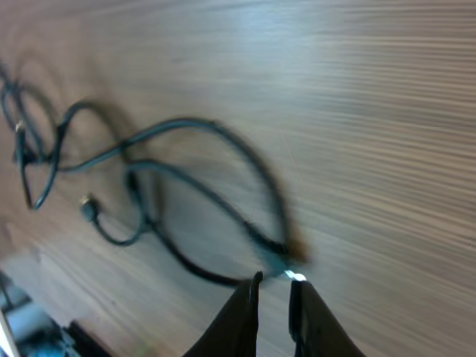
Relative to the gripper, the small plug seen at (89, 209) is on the left.
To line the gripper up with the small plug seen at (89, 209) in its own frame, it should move 20.2 cm left and 10.1 cm down.
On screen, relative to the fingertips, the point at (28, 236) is higher.
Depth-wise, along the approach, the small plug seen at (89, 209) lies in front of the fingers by 22.2 cm.
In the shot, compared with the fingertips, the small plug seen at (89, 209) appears higher.
